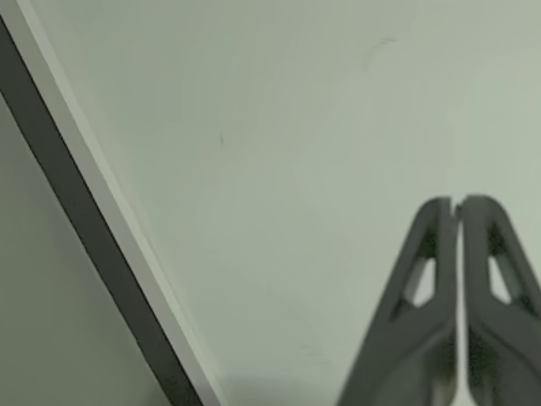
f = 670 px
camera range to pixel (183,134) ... 0.686 metres.
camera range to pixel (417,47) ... 0.563 metres.
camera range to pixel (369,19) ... 0.564 metres.
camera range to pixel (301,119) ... 0.637 metres.
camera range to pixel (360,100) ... 0.608 metres.
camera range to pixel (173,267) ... 0.788 metres.
